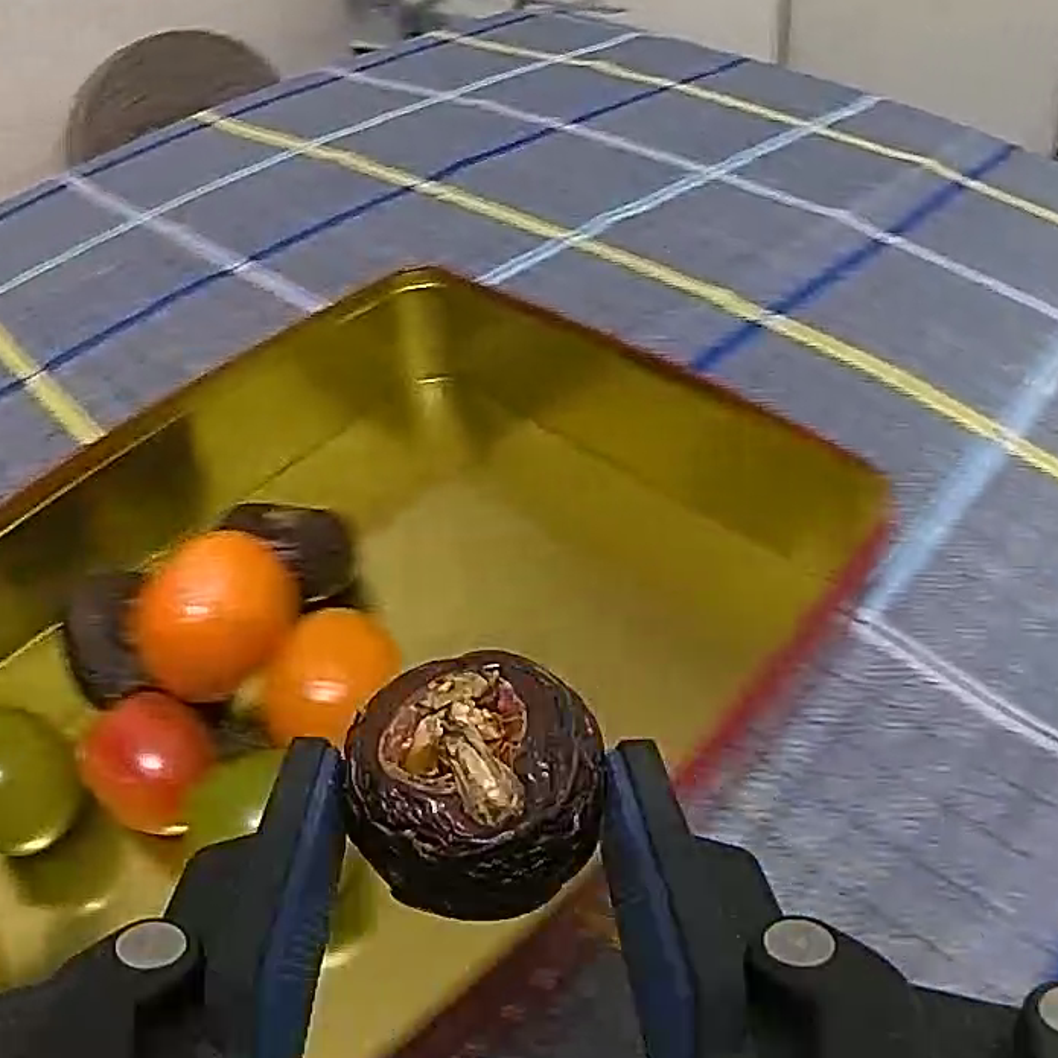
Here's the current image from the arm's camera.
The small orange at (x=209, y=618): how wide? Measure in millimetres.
40
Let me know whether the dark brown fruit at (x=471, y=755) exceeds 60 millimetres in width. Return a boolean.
false
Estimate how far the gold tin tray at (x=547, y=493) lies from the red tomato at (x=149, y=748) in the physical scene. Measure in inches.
5.6
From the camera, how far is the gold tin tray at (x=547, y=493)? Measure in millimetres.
286
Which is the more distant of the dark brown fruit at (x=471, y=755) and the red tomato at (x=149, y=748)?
red tomato
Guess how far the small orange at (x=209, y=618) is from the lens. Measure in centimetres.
19.9
